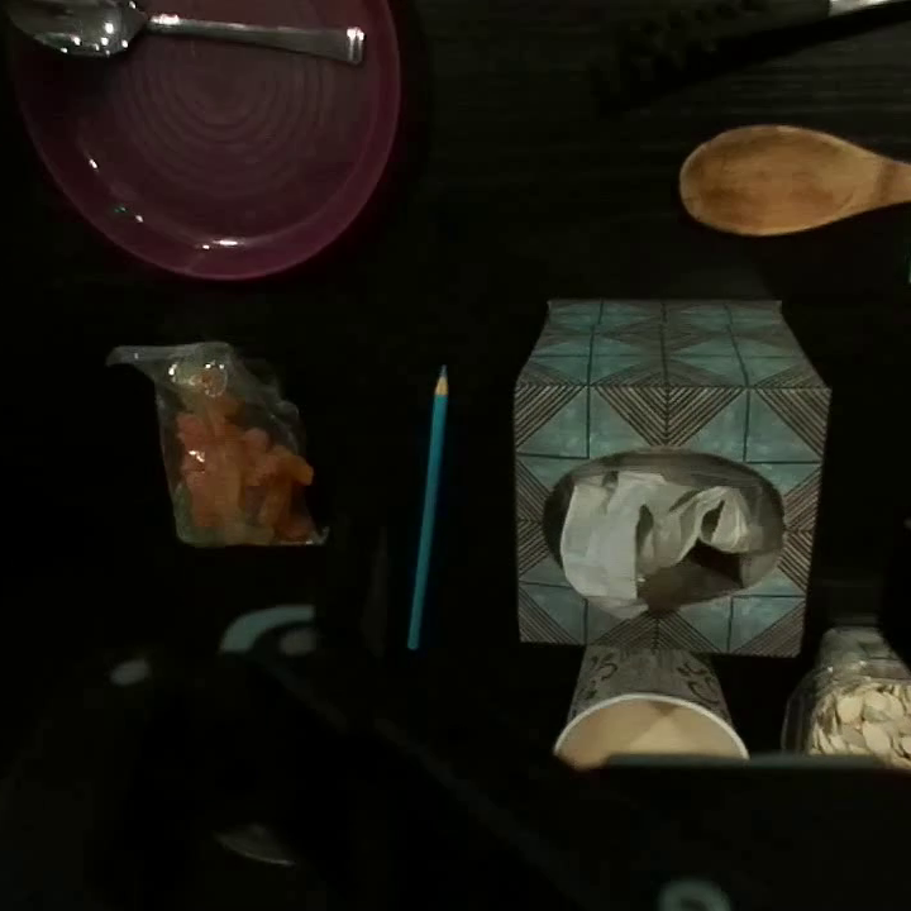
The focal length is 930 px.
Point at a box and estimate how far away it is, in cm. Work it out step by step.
Position in the image: (647, 375)
Edges: (515, 468), (819, 480)
Apparent size = √((819 − 515)² + (480 − 468)²) = 304 px
Actual size ≈ 10.9 cm
Depth = focal length × actual size ÷ apparent size = 930 × 10.9 ÷ 304 = 33.3 cm
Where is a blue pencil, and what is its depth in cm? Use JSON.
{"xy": [439, 400], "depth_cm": 48.2}
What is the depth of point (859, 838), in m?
0.086
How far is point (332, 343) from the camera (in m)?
0.483
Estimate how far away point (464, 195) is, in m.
0.441
